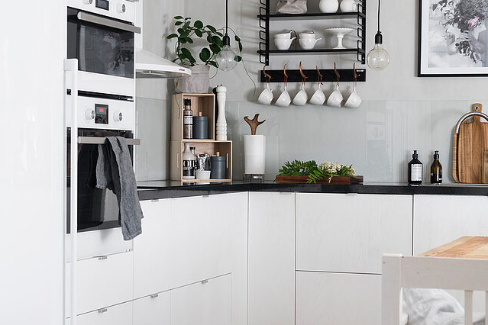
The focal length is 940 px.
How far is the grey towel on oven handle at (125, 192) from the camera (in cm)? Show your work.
Edges: (106, 137), (127, 241)
Physical size: about 40.4 cm
Size in the image = sqrt((127 - 106)^2 + (241 - 137)^2) = 106 px
Distance from the camera = focal length * physical size / size in the image = 940 * 40.4 / 106 = 358.3 cm
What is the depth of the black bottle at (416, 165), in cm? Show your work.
Edges: (415, 150), (415, 185)
Physical size: about 20.5 cm
Size in the image = 185 - 150 = 35 px
Distance from the camera = focal length * physical size / size in the image = 940 * 20.5 / 35 = 550.6 cm
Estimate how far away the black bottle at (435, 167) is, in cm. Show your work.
Edges: (436, 150), (436, 184)
Physical size: about 19.8 cm
Size in the image = 184 - 150 = 34 px
Distance from the camera = focal length * physical size / size in the image = 940 * 19.8 / 34 = 547.4 cm
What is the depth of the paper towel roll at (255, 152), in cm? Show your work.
Edges: (255, 134), (255, 176)
Physical size: about 25.5 cm
Size in the image = 176 - 134 = 42 px
Distance from the camera = focal length * physical size / size in the image = 940 * 25.5 / 42 = 570.7 cm
